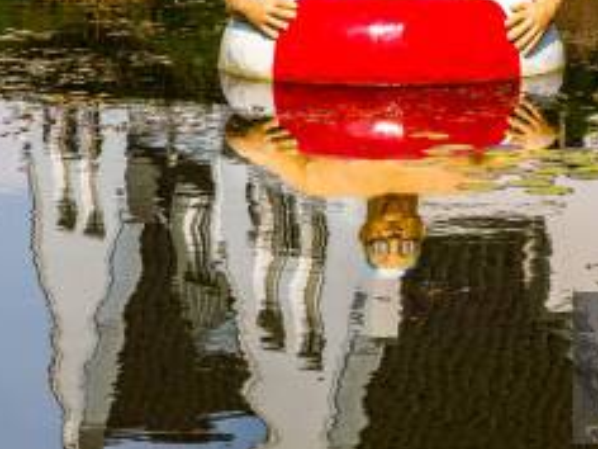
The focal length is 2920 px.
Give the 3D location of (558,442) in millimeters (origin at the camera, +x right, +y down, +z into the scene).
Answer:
(547, 459, 6143)

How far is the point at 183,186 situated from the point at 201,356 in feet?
7.04

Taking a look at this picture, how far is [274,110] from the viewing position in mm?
10496

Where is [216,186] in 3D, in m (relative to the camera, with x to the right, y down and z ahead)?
(-0.25, -0.12, 9.06)

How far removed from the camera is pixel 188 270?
7859 mm

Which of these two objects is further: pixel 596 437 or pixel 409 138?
pixel 409 138

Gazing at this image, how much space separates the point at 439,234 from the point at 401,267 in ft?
1.29

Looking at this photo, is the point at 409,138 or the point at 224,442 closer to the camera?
the point at 224,442

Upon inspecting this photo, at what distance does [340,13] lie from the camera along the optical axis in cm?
1077

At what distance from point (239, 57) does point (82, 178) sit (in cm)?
209

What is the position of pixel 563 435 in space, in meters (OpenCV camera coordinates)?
(0.56, 0.45, 6.20)

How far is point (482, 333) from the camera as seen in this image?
23.1ft

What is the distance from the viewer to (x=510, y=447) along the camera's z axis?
6097mm

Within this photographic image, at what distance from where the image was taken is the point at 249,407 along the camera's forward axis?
649 centimetres

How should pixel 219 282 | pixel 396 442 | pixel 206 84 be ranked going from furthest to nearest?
pixel 206 84 > pixel 219 282 > pixel 396 442

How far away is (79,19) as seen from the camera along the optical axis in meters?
13.1

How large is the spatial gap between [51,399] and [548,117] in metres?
4.04

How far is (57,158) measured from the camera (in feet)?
31.1

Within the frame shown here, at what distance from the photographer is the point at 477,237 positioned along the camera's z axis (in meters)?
8.14

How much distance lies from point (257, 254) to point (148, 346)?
971 millimetres

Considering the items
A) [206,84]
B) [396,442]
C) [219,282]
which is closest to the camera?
[396,442]

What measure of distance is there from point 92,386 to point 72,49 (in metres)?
5.54

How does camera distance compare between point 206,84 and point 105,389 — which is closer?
point 105,389
